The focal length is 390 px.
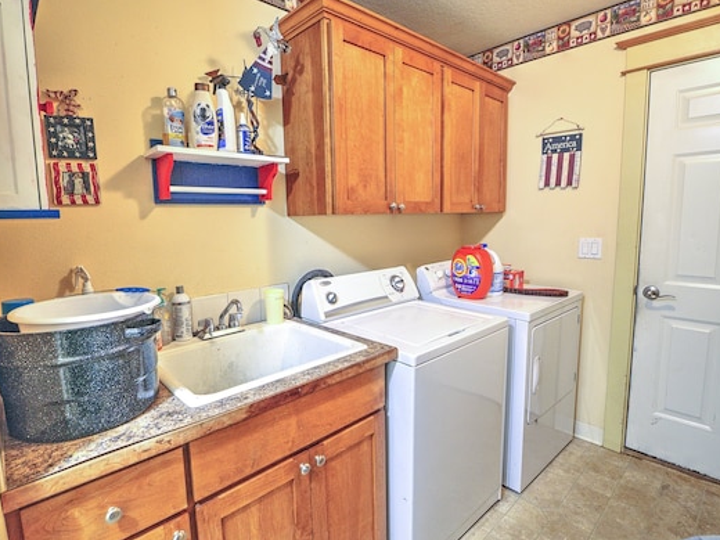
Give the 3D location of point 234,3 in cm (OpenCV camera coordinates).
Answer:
(-52, -110, 163)

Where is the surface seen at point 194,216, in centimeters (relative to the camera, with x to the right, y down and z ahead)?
(-67, -21, 159)

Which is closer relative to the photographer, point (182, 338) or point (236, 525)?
point (236, 525)

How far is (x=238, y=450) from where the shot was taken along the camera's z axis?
1044 millimetres

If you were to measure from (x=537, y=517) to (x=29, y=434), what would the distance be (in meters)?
1.97

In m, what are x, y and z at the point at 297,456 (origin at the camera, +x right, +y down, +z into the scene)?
(-0.19, 0.55, 1.18)

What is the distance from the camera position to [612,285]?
2.23 meters

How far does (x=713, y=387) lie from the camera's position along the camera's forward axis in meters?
1.97

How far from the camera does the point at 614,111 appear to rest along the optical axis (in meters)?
2.14

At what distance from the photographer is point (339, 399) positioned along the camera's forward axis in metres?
1.27

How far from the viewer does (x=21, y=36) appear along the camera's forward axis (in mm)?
868

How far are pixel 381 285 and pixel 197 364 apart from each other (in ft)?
3.11

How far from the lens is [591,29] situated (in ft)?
7.06

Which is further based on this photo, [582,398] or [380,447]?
[582,398]

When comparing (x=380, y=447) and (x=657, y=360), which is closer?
(x=380, y=447)

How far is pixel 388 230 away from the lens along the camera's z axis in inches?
94.5

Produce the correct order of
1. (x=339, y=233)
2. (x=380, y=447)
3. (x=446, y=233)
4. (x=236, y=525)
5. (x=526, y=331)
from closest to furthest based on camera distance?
(x=236, y=525) < (x=380, y=447) < (x=526, y=331) < (x=339, y=233) < (x=446, y=233)

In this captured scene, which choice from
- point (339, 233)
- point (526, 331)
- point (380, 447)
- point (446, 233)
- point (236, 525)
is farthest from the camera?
point (446, 233)

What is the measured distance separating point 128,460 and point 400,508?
103 cm

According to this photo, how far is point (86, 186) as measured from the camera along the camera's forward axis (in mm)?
1325

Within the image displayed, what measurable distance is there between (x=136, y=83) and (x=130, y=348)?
1019 millimetres

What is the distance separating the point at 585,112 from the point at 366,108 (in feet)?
4.53

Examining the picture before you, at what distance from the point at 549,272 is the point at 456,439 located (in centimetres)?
138
